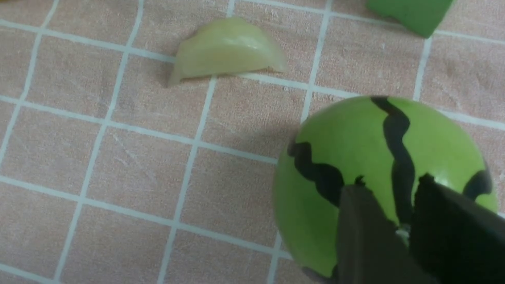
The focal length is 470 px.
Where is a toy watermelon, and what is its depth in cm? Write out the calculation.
Pixel: (376, 141)
Opposite edges: (275, 212), (469, 136)
Size in pixels = √((469 - 275)² + (212 - 136)²) = 208 px
Physical size ≈ 7.1 cm
Distance = focal length · physical size / size in pixels = 470 · 7.1 / 208 = 16.0 cm
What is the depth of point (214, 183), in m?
0.224
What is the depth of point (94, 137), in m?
0.238
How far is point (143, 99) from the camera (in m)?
0.240
